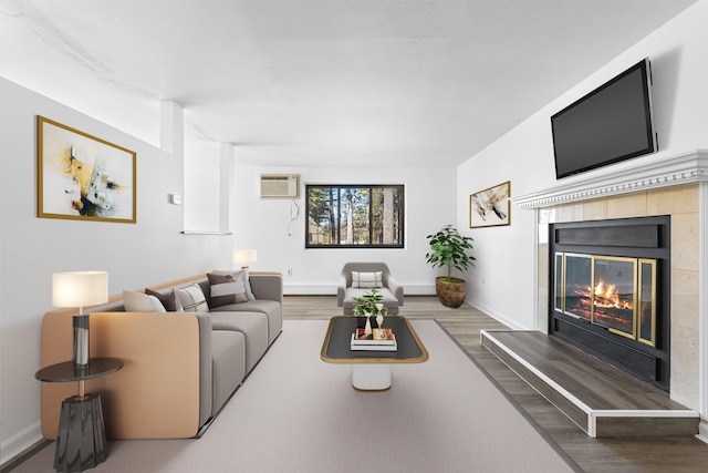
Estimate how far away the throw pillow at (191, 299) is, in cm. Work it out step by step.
Edges: (174, 298), (206, 298)
True span ≈ 28.6 cm
Apparent span = 206 − 174 = 32 px
Focal length ≈ 340 px
Distance = focal length × true span ÷ apparent span = 340 × 28.6 ÷ 32 = 303.9 cm
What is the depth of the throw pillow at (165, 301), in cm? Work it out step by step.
Edges: (145, 289), (182, 309)
True span ≈ 33.7 cm
Apparent span = √((182 − 145)² + (309 − 289)²) = 42 px
Distance = focal length × true span ÷ apparent span = 340 × 33.7 ÷ 42 = 272.8 cm
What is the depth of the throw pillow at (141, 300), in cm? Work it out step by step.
Edges: (123, 304), (163, 305)
True span ≈ 27.2 cm
Apparent span = √((163 − 123)² + (305 − 304)²) = 40 px
Distance = focal length × true span ÷ apparent span = 340 × 27.2 ÷ 40 = 231.2 cm
